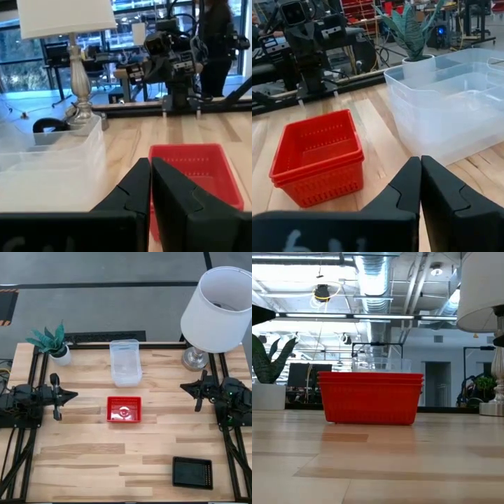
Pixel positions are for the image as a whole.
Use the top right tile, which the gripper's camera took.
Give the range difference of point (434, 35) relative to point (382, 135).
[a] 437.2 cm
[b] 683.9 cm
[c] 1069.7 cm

[a]

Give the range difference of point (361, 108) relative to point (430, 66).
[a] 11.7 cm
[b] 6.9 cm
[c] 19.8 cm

[c]

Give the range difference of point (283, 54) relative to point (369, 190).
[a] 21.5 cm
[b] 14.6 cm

[a]

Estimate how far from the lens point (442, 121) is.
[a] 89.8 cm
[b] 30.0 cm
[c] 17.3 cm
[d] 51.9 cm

[b]

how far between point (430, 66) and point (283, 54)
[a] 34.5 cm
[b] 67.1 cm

[a]

